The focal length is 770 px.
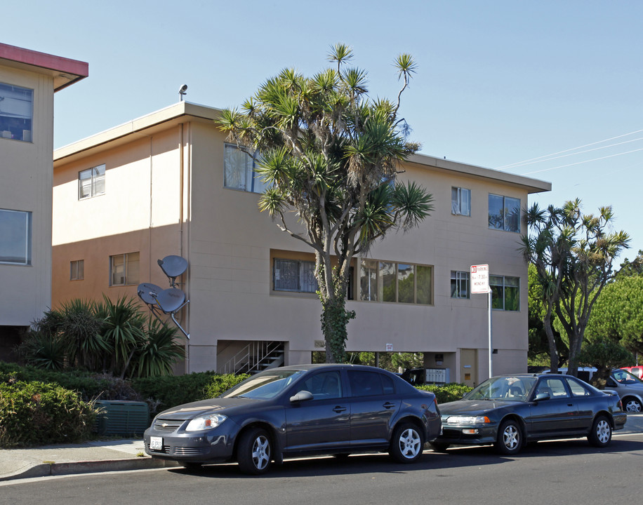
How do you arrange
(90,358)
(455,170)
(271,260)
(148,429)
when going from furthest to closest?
(455,170) → (271,260) → (90,358) → (148,429)

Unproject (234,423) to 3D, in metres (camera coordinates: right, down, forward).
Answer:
(-1.11, 2.17, 9.77)

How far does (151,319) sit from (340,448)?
33.7ft

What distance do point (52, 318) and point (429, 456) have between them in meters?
8.94

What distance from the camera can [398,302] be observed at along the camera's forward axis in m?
25.1

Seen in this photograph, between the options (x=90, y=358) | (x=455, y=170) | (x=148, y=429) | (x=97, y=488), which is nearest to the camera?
(x=97, y=488)

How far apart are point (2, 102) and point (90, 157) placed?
21.2 feet

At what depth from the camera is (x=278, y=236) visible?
72.1ft

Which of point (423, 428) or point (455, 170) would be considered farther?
point (455, 170)

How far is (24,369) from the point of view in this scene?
13.9 m

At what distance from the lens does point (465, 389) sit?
1920 cm

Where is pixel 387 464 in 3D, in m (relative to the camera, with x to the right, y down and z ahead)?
(0.98, 3.14, 11.40)

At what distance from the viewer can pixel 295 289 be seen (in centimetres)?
2288

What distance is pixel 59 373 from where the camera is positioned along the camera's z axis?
14211 mm

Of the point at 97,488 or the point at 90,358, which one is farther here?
the point at 90,358

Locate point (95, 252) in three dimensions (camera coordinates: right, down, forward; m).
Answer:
(-6.73, 0.01, 23.03)

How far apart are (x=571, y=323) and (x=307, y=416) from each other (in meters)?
20.8

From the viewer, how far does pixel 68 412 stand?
11875mm

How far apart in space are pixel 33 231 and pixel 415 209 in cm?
879

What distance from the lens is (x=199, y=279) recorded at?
20.1m

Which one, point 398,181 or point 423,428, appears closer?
point 423,428

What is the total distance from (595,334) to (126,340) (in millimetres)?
30122

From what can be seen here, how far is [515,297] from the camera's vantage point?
2891cm
